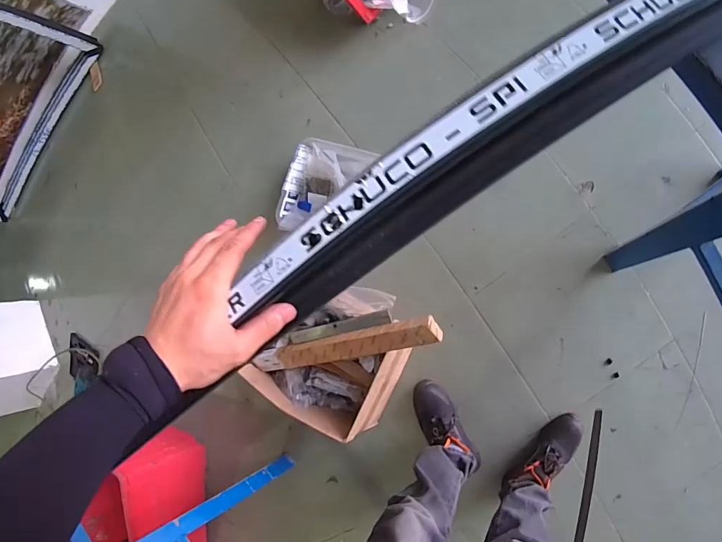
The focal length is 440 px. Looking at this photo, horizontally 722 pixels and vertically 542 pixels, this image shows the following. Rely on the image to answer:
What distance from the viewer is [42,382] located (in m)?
1.889

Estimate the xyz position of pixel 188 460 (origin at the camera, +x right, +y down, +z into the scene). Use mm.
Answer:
(-639, 668, 1404)

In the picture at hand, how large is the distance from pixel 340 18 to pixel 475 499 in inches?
61.83

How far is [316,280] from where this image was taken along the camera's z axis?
379mm

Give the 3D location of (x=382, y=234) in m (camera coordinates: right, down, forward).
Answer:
(0.017, -0.030, 0.361)

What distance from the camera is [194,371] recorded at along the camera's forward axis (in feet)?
1.058

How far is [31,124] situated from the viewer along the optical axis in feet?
7.040

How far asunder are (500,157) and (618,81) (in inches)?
4.74

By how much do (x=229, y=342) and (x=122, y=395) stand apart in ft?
0.316

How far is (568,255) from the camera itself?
1040mm

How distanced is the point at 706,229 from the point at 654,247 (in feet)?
0.688

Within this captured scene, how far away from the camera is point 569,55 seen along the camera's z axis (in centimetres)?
24.5

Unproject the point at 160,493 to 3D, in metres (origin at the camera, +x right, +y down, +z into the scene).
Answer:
(-0.685, 0.717, 1.218)

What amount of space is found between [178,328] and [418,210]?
0.209 metres

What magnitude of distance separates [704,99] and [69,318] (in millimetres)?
2470

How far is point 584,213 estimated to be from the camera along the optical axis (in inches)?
39.98

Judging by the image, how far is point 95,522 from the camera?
1.541 m

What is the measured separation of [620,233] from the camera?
0.975 meters
